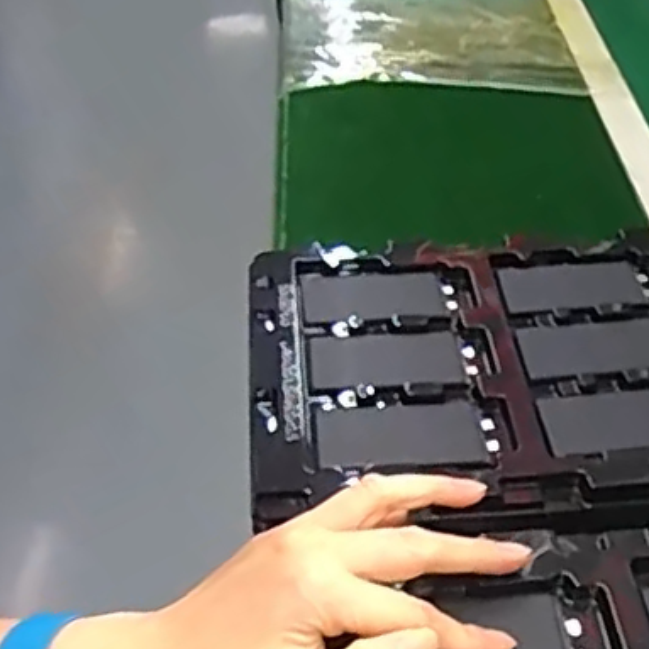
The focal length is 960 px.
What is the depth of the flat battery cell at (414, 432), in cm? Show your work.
Edge pixels: (316, 442), (484, 434)
Real size ~ 8.5 cm
Size in the image = sqrt((484 - 316)**2 + (442 - 434)**2) = 168 px
Depth = focal length * real size / size in the image = 960 * 8.5 / 168 = 48.6 cm
